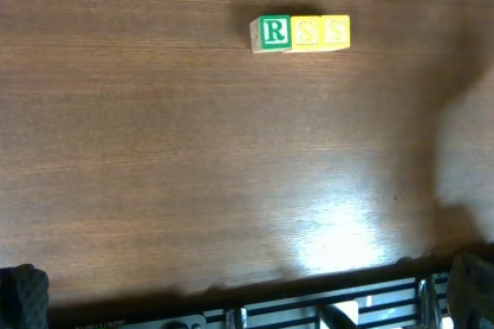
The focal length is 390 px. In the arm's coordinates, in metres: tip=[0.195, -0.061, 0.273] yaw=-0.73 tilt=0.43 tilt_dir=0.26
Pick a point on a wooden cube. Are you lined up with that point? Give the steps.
Wooden cube: pixel (271, 27)
Going straight down, the gripper lands at: (161, 154)
Offset right in the picture ~ 0.098 m
Offset up in the picture ~ 0.120 m
Picture right, in the arm's axes = (cos(yaw), sin(yaw)) = (cos(-0.73), sin(-0.73)) = (0.745, -0.667)
Picture up, in the arm's axes = (-sin(yaw), cos(yaw)) = (0.667, 0.745)
Move = offset right * picture right + offset up * picture up = 0.098 * (0.745, -0.667) + 0.120 * (0.667, 0.745) = (0.153, 0.024) m
Goal = tip + move = (0.195, -0.061) + (0.153, 0.024) = (0.348, -0.037) m
Length of the move = sqrt(0.153**2 + 0.024**2) = 0.155 m
Lined up (within 0.02 m)? 0.155 >= 0.02, so no
